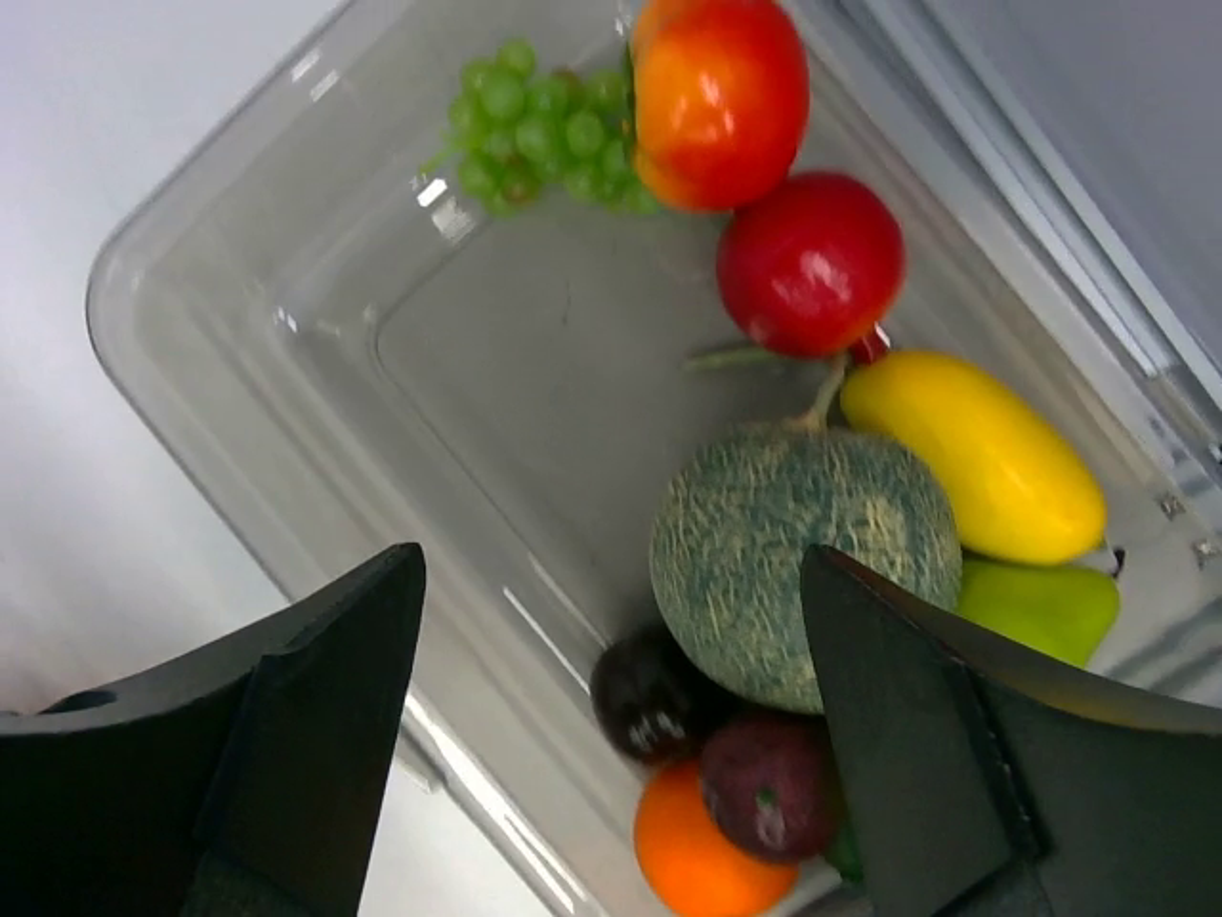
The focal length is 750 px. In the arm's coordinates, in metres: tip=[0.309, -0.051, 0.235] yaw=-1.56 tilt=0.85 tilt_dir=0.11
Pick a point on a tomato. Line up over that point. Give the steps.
Tomato: at (716, 98)
Where the gripper would land: (654, 504)
Gap right in the image ≈ 0.024 m
Gap up in the image ≈ 0.138 m
Image right, in the arm's axes = (cos(yaw), sin(yaw)) = (cos(-1.56), sin(-1.56)) = (0.011, -1.000)
Image up, in the arm's axes = (-sin(yaw), cos(yaw)) = (1.000, 0.011)
Move = gap right × image right + gap up × image up = 0.024 × (0.011, -1.000) + 0.138 × (1.000, 0.011) = (0.138, -0.022) m
New position = tip + move = (0.309, -0.051) + (0.138, -0.022) = (0.447, -0.073) m
Length of the move = √(0.138² + (-0.022)²) = 0.140 m
Lined up before the move (within 0.02 m)? 0.140 ≥ 0.02, so no
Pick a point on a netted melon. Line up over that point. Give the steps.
Netted melon: at (760, 554)
Where the gripper would land: (654, 504)
Gap right in the image ≈ 0.039 m
Gap up in the image ≈ -0.013 m
Image right, in the arm's axes = (cos(yaw), sin(yaw)) = (cos(-1.56), sin(-1.56)) = (0.011, -1.000)
Image up, in the arm's axes = (-sin(yaw), cos(yaw)) = (1.000, 0.011)
Move = gap right × image right + gap up × image up = 0.039 × (0.011, -1.000) + (-0.013) × (1.000, 0.011) = (-0.013, -0.039) m
New position = tip + move = (0.309, -0.051) + (-0.013, -0.039) = (0.296, -0.090) m
Length of the move = √((-0.013)² + (-0.039)²) = 0.041 m
Lined up before the move (within 0.02 m)? 0.041 ≥ 0.02, so no
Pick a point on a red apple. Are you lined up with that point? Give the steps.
Red apple: at (812, 264)
Where the gripper would land: (654, 504)
Gap right in the image ≈ 0.062 m
Gap up in the image ≈ 0.093 m
Image right, in the arm's axes = (cos(yaw), sin(yaw)) = (cos(-1.56), sin(-1.56)) = (0.011, -1.000)
Image up, in the arm's axes = (-sin(yaw), cos(yaw)) = (1.000, 0.011)
Move = gap right × image right + gap up × image up = 0.062 × (0.011, -1.000) + 0.093 × (1.000, 0.011) = (0.094, -0.061) m
New position = tip + move = (0.309, -0.051) + (0.094, -0.061) = (0.403, -0.112) m
Length of the move = √(0.094² + (-0.061)²) = 0.112 m
Lined up (within 0.02 m)? 0.112 ≥ 0.02, so no
